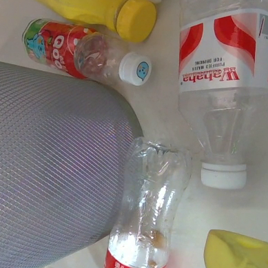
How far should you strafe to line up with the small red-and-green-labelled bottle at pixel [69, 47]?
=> Left 1.3 in
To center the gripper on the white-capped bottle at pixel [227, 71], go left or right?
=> Right
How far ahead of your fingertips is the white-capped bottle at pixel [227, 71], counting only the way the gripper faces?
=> 4.3 in
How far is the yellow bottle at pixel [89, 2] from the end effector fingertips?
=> 10.6 in
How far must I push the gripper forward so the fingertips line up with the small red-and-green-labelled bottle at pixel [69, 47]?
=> 10.1 in
